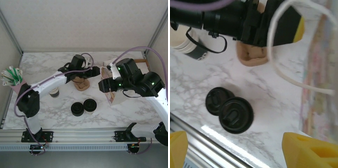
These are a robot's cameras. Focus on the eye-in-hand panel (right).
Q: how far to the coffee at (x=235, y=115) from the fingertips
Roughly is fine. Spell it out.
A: twenty-three centimetres
